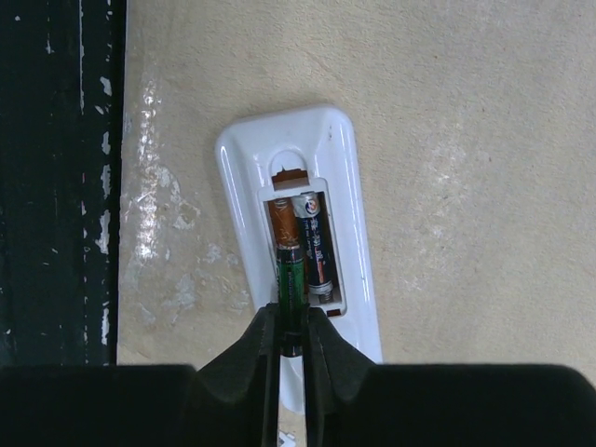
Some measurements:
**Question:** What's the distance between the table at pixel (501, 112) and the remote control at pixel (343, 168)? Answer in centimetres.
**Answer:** 6.7 centimeters

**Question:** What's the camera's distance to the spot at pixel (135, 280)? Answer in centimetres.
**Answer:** 17.4 centimeters

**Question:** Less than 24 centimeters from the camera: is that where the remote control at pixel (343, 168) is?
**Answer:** yes

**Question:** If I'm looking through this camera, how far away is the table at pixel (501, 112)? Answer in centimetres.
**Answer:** 15.4 centimeters

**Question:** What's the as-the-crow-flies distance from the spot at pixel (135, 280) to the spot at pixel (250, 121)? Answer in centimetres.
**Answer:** 8.8 centimeters

